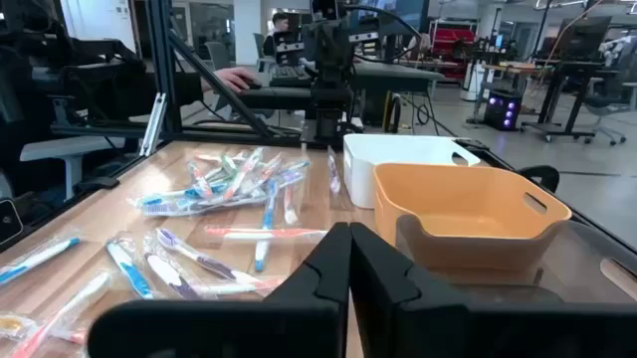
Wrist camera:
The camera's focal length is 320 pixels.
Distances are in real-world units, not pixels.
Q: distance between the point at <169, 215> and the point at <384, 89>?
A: 0.94 m
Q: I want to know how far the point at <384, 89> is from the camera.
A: 1.18 m
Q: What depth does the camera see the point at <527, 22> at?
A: 4.21 m
